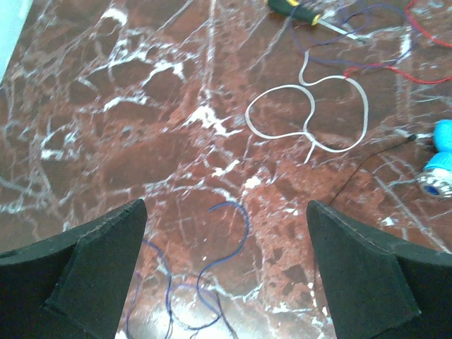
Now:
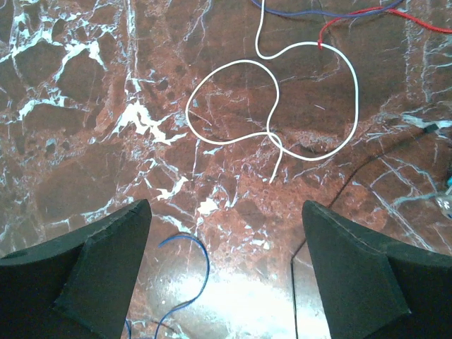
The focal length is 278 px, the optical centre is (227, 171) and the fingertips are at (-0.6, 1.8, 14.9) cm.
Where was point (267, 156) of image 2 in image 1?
[301, 149]
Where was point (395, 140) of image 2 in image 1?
[390, 144]
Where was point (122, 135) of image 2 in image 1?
[190, 127]
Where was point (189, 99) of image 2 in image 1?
[248, 107]
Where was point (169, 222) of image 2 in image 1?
[218, 194]
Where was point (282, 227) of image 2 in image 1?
[308, 199]
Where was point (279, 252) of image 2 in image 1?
[305, 218]
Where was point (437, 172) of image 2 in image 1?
[417, 165]
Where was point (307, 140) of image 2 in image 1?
[331, 139]
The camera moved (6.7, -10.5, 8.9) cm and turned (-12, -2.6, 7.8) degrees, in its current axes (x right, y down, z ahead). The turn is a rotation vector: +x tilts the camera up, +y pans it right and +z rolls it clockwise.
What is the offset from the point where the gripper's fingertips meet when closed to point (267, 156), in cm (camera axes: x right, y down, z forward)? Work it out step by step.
Same point in image 1: (301, 149)
Lens distortion: small
With the camera's turn undone = (301, 149) rotated by (12, 2.6, -7.8) degrees = (310, 76)
Shift in y = 76 - 156 = -80 px
Pixels from centre = 76 - 171 = -95 px
Depth = (focal length · move down - pixels from centre · move ahead) / shift = (278 · (-10.5) - (-95) · 8.9) / (-80) = (-2919 - (-845.5)) / (-80) = -2073.5 / (-80) = 25.9 cm
Right of the camera = (x - centre x) · depth / focal length = (267 - 227) · 25.9 / 278 = 3.7 cm
Down from the camera = (y - centre y) · depth / focal length = (156 - 171) · 25.9 / 278 = -1.4 cm
From the fingertips = (right, down, depth) - fingertips = (3.7, -1.4, 25.9) - (-0.6, 1.8, 14.9) = (4.3, -3.2, 11.0) cm
Would closing now pinch that exact spot? no
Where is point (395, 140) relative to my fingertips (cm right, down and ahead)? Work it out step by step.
Same point in image 1: (390, 144)
Lens distortion: small
With the camera's turn undone = (390, 144) rotated by (12, 2.6, -7.8) degrees = (407, 56)
Shift in y = 56 - 140 = -84 px
Pixels from centre = 56 - 171 = -115 px
Depth = (focal length · move down - pixels from centre · move ahead) / shift = (278 · (-10.5) - (-115) · 8.9) / (-84) = (-2919 - (-1023.5)) / (-84) = -1895.5 / (-84) = 22.6 cm
Right of the camera = (x - centre x) · depth / focal length = (395 - 227) · 22.6 / 278 = 13.7 cm
Down from the camera = (y - centre y) · depth / focal length = (140 - 171) · 22.6 / 278 = -2.5 cm
From the fingertips = (right, down, depth) - fingertips = (13.7, -2.5, 22.6) - (-0.6, 1.8, 14.9) = (14.3, -4.3, 7.7) cm
Would closing now pinch that exact spot? no
